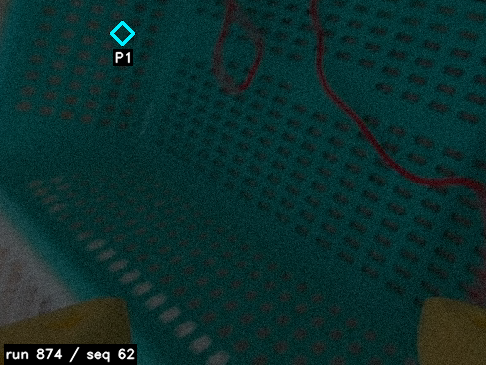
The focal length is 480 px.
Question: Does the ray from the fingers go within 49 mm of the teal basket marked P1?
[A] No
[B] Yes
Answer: [A] No

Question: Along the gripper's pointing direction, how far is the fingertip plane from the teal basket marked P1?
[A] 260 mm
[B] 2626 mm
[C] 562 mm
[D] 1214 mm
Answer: [A] 260 mm

